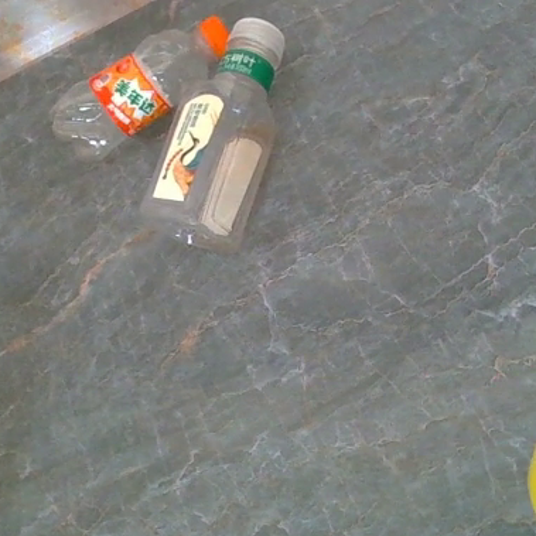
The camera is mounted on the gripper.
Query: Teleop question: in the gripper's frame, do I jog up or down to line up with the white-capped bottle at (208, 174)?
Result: You'd move down.
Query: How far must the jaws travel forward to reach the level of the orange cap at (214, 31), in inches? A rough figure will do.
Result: Estimated 15 in.
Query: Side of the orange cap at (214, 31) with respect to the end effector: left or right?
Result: Going by the photo, left.
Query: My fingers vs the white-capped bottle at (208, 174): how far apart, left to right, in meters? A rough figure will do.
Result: It's 0.03 m left.
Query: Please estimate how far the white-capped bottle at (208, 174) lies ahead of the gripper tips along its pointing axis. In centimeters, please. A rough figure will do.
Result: Around 27 cm forward.
